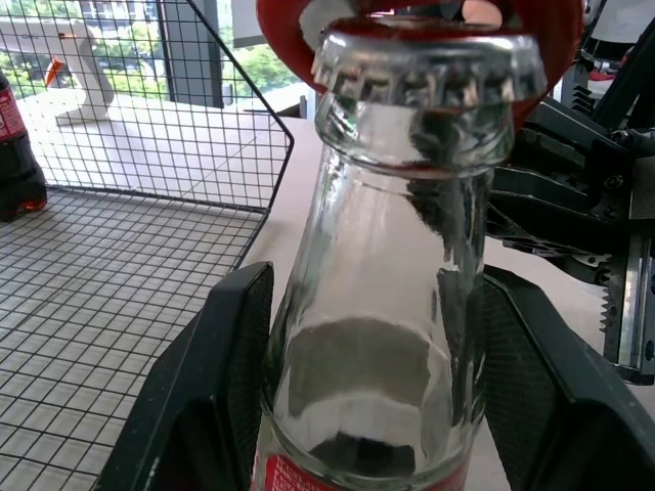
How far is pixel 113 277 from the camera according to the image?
275 millimetres

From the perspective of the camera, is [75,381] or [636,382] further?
[75,381]

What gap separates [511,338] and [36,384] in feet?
0.751

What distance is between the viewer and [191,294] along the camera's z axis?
266 mm

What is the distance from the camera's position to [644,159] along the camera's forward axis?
0.117 m

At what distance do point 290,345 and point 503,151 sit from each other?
0.052 m

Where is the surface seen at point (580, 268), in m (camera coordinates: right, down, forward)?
(0.084, 0.006, 0.132)

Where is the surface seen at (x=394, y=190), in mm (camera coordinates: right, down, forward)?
(11, -10, 68)

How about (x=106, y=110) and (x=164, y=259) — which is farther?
(x=106, y=110)

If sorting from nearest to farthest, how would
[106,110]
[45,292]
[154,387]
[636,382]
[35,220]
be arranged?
1. [154,387]
2. [636,382]
3. [45,292]
4. [35,220]
5. [106,110]

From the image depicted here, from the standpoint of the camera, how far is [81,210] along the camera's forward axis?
34.8 cm

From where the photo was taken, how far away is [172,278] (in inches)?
10.96

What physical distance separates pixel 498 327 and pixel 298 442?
0.044 meters

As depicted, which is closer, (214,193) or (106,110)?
(214,193)

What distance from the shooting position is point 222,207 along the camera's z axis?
36.0 centimetres

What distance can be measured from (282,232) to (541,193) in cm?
24.4

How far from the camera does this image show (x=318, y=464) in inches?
2.98

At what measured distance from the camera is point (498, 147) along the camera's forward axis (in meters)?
0.068

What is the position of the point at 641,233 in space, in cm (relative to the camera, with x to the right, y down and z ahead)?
(9.1, -0.5, 11.5)

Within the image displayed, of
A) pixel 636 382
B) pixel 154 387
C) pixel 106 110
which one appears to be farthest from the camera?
pixel 106 110

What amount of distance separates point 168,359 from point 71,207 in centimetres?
35.2

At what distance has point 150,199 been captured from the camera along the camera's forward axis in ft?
1.204

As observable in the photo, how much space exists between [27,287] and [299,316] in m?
0.267
